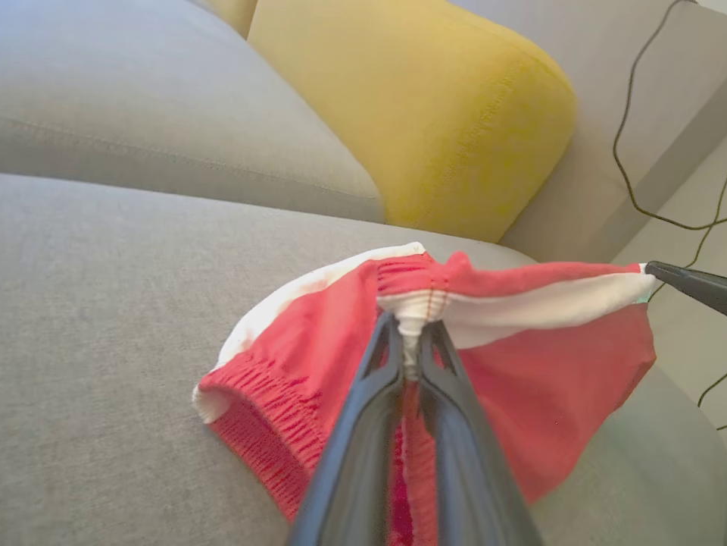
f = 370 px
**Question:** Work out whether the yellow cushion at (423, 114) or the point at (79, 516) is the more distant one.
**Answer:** the yellow cushion at (423, 114)

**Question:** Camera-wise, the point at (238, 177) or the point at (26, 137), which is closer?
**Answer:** the point at (26, 137)

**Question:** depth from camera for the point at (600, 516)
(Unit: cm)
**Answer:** 22.2 centimetres

